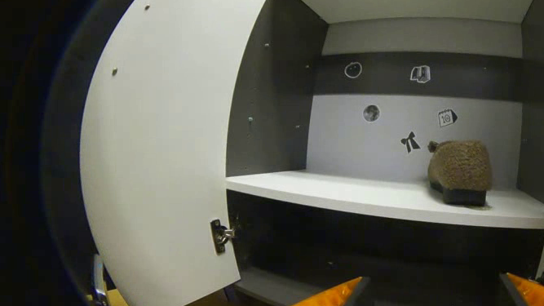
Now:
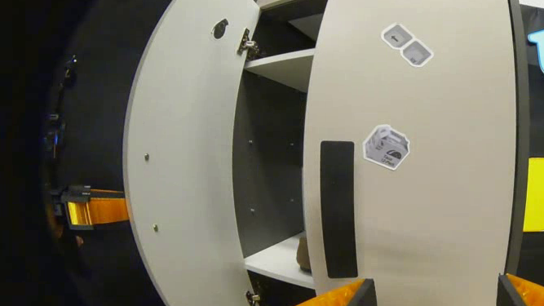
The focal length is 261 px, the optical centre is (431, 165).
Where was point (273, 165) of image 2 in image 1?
[284, 81]
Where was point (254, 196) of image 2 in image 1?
[256, 105]
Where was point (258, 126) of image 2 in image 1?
[277, 34]
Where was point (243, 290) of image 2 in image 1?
[215, 217]
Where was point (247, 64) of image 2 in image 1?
out of view
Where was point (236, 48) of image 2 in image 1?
out of view
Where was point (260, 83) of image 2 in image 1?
out of view
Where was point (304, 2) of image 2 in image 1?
out of view
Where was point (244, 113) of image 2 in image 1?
[267, 17]
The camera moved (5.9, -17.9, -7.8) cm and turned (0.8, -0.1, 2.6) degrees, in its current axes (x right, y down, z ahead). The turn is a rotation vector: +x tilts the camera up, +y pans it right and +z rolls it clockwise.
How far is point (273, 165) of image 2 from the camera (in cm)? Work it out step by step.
Match in image 1: (284, 81)
Lens distortion: too large to triangulate
Estimated depth: about 54.3 cm
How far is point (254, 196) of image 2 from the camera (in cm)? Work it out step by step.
Match in image 1: (256, 105)
Lens distortion: too large to triangulate
Estimated depth: about 47.0 cm
